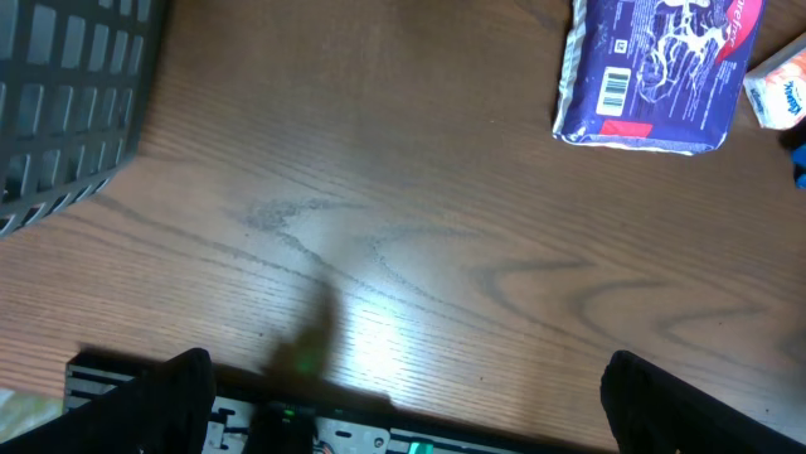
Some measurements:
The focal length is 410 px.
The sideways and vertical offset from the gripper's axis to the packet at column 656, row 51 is 0.185 m right and 0.058 m up.
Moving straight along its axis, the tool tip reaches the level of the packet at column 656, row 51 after 0.255 m.
